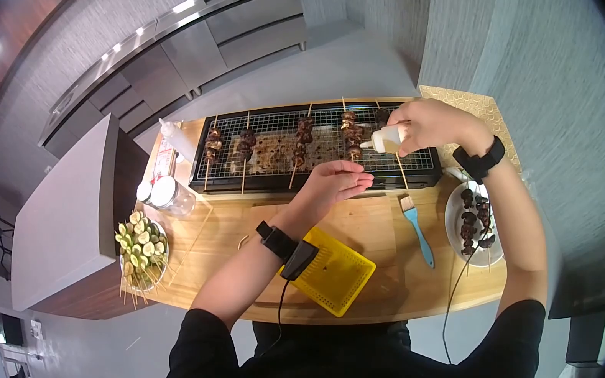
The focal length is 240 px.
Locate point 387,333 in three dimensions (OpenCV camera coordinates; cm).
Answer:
(21.7, 35.5, 47.9)

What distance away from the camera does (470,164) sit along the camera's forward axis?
288 mm

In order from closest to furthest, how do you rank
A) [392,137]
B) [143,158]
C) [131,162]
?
1. [392,137]
2. [131,162]
3. [143,158]

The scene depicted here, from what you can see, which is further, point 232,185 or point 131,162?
point 131,162

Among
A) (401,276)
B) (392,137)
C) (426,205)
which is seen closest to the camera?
(392,137)

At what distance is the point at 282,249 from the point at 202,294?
0.155 metres

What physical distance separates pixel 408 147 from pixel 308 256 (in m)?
0.252

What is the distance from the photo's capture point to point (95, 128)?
2.257 feet

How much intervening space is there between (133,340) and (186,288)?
4.423 feet

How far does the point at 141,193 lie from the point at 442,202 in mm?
814

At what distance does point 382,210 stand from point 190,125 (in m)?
0.672

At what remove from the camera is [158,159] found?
26.99 inches

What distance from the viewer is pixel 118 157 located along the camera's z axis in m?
0.721

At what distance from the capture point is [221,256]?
52.8 cm

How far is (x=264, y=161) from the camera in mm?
609

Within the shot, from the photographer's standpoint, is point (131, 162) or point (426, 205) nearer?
point (426, 205)

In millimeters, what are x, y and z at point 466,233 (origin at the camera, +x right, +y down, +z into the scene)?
(359, 95, 413)

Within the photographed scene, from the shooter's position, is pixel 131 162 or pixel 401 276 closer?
pixel 401 276

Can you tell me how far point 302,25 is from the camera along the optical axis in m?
1.789

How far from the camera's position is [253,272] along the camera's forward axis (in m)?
0.346

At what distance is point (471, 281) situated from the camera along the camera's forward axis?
0.378m

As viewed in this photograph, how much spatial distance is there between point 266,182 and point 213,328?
13.50 inches

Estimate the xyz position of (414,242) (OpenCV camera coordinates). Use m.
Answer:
(0.246, 0.116, 0.462)
